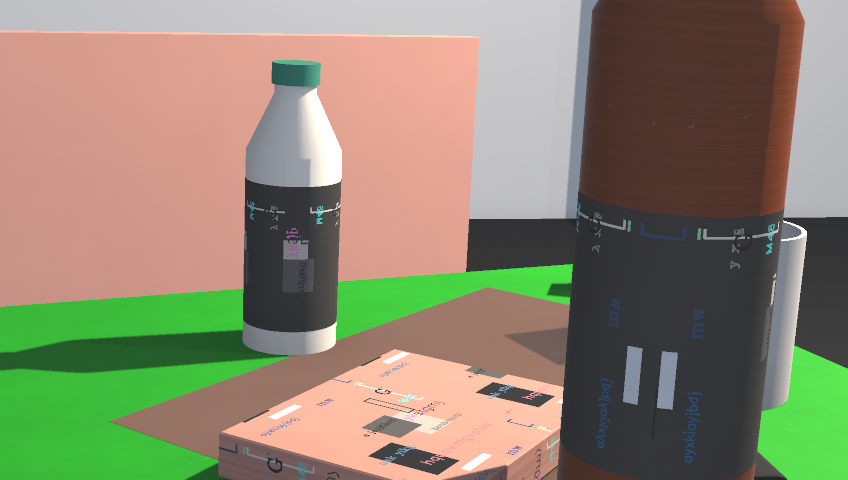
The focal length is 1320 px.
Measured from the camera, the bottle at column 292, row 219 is 80 cm away.
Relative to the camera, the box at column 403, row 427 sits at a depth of 65 cm.
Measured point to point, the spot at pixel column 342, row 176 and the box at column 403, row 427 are 65 cm apart.
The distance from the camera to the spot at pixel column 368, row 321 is 90 cm.
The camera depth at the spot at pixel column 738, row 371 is 55 cm.
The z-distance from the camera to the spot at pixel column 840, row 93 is 477 cm.
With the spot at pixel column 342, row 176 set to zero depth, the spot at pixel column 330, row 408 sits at -60 cm.
